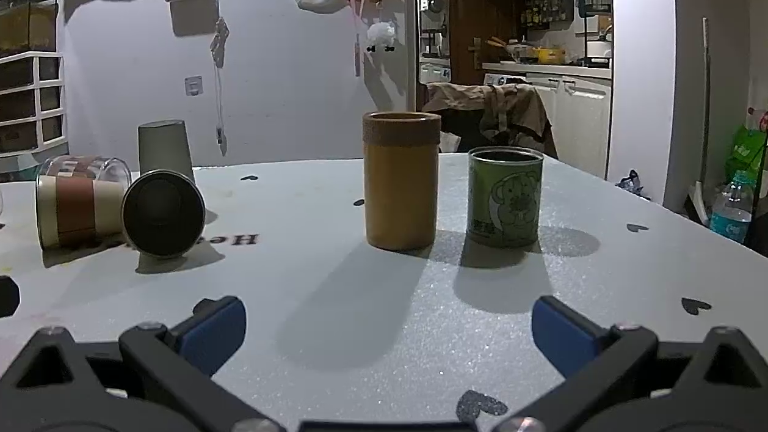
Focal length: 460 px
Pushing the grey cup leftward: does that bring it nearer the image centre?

no

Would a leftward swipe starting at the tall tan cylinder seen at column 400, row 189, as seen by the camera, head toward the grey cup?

yes

